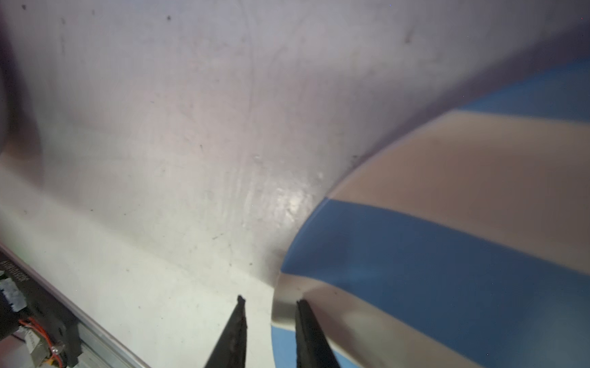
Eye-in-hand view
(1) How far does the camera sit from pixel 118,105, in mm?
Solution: 108 millimetres.
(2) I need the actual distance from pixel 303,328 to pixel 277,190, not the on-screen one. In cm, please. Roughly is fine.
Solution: 5 centimetres.
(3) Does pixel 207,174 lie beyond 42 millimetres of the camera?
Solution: Yes.
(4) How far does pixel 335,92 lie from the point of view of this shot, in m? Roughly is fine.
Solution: 0.08 metres.
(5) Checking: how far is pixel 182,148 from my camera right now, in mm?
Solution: 102 millimetres.
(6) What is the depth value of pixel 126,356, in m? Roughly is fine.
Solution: 0.18 metres.
